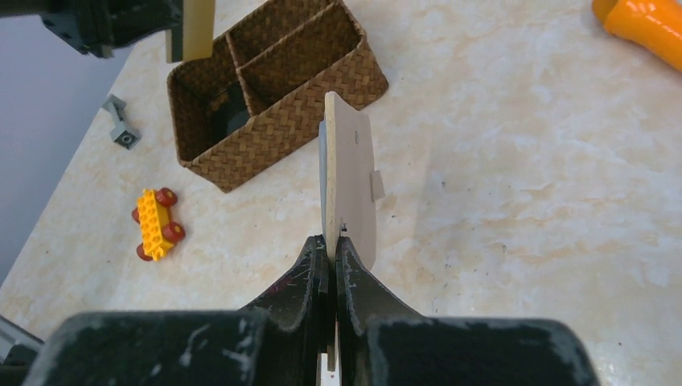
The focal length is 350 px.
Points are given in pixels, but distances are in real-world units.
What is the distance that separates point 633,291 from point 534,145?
144 mm

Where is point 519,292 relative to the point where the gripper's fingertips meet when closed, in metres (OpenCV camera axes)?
(0.153, 0.060, 0.139)

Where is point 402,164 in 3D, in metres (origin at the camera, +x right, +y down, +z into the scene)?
(0.067, -0.034, 0.380)

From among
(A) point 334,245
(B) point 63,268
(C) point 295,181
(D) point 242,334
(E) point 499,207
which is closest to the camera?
(D) point 242,334

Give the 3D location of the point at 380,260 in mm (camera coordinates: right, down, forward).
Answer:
(39, 65, 347)

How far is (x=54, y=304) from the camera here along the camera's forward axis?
53.1cm

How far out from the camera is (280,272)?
1.278ft

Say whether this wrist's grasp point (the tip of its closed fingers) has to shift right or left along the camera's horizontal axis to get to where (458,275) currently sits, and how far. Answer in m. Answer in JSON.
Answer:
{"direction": "right", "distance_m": 0.110}

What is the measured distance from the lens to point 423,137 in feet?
1.25

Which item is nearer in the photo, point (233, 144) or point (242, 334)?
point (242, 334)

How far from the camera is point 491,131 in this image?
35.3 centimetres

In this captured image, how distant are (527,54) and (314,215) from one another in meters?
0.29

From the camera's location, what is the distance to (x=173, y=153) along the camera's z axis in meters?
0.56

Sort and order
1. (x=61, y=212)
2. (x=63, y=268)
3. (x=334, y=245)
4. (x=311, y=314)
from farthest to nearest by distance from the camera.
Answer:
1. (x=61, y=212)
2. (x=63, y=268)
3. (x=334, y=245)
4. (x=311, y=314)

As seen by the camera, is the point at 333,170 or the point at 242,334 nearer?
the point at 242,334

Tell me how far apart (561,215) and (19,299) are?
791 millimetres

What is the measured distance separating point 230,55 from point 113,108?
0.30 metres

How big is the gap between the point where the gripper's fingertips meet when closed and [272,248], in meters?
0.27

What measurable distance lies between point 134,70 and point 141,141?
0.22 meters

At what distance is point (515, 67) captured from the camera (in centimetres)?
36.9

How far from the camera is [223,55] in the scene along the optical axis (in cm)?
50.9

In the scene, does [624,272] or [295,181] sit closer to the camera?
[624,272]

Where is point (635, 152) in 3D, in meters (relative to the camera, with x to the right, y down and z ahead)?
(0.251, -0.037, 0.293)

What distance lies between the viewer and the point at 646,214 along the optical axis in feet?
0.90

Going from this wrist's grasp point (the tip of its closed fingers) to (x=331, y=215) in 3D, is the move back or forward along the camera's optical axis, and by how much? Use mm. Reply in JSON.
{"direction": "back", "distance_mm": 19}

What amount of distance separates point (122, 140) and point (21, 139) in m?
0.24

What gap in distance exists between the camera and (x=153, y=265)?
0.47 metres
